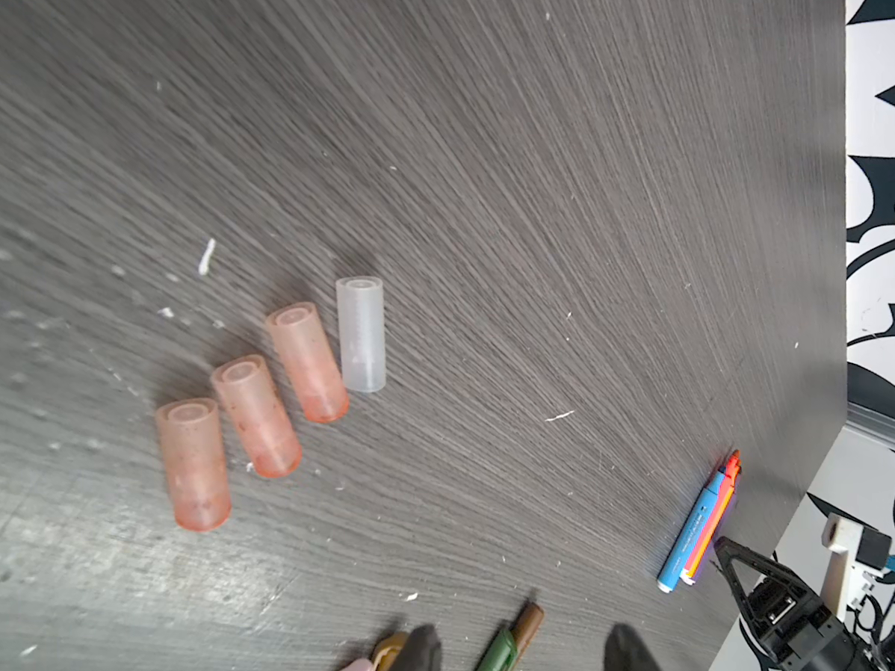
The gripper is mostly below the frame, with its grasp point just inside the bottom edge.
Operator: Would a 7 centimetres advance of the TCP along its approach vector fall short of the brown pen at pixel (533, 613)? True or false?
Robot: true
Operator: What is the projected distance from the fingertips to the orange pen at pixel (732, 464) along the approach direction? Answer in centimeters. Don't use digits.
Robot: thirty-three centimetres
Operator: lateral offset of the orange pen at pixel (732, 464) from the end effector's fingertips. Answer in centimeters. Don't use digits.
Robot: twenty-one centimetres right
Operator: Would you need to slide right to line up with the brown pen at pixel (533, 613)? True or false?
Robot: true
